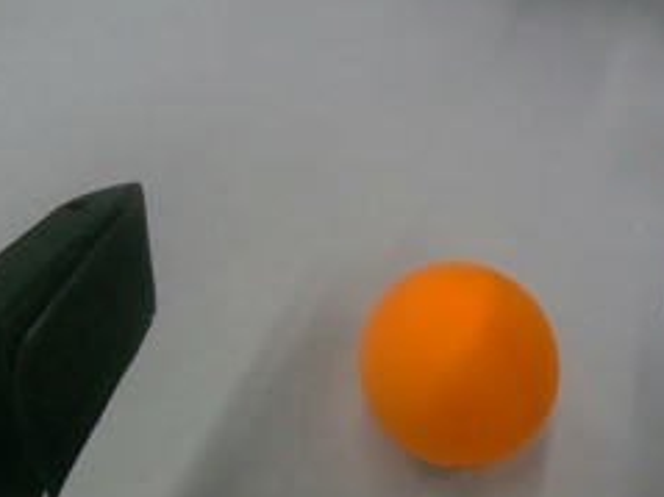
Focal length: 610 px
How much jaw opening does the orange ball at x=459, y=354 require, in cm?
Somewhere near 3.9 cm.
